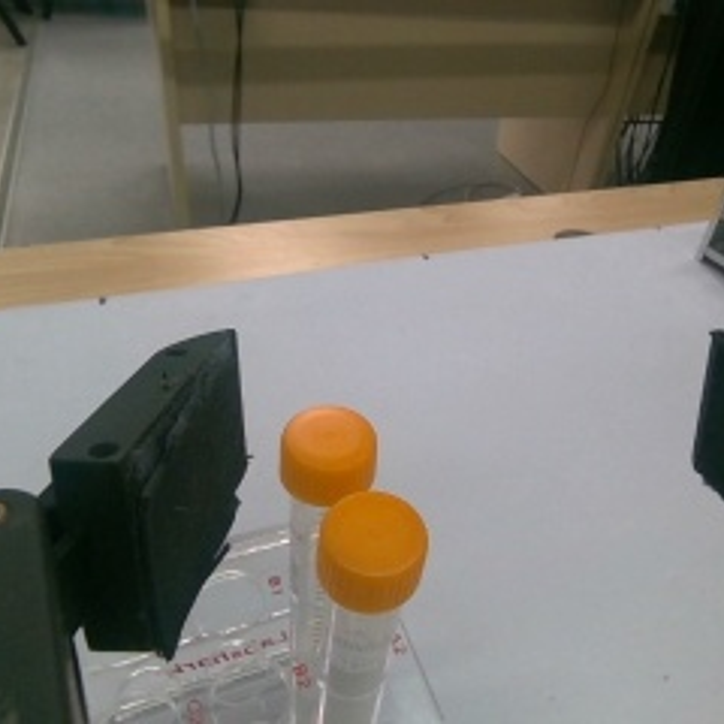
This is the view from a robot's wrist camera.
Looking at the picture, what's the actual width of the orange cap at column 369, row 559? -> About 2.0 cm.
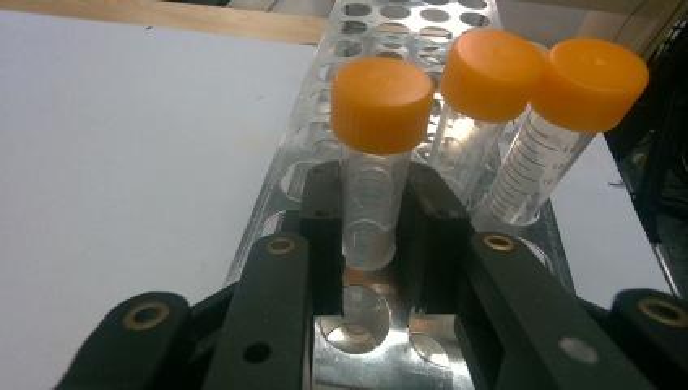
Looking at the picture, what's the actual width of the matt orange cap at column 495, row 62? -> About 1.9 cm.
